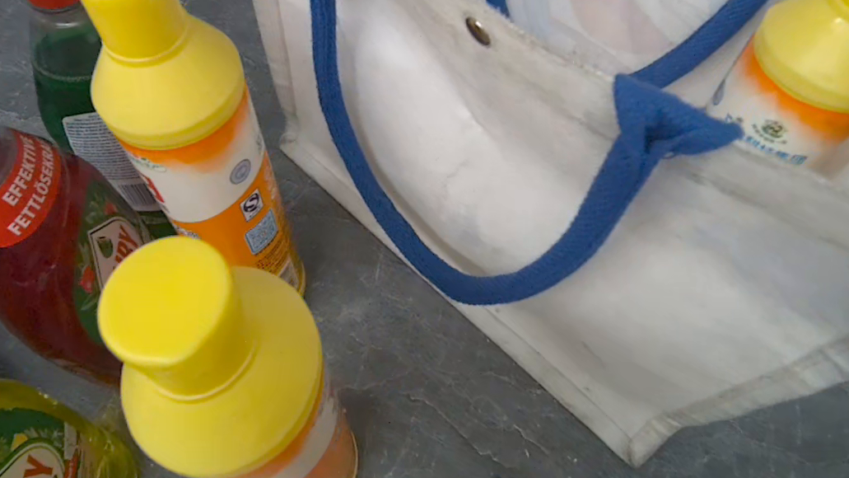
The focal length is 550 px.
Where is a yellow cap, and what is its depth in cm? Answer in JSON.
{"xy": [211, 332], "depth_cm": 11.3}
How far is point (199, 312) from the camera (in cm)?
11.5
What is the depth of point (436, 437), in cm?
32.7
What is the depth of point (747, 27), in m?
0.27
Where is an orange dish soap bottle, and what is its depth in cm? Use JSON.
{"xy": [172, 99], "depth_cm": 19.1}
